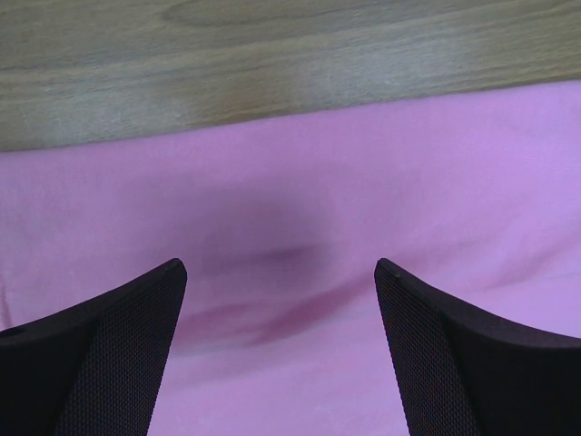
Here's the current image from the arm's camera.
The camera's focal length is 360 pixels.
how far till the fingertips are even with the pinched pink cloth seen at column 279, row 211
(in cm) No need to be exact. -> 3 cm
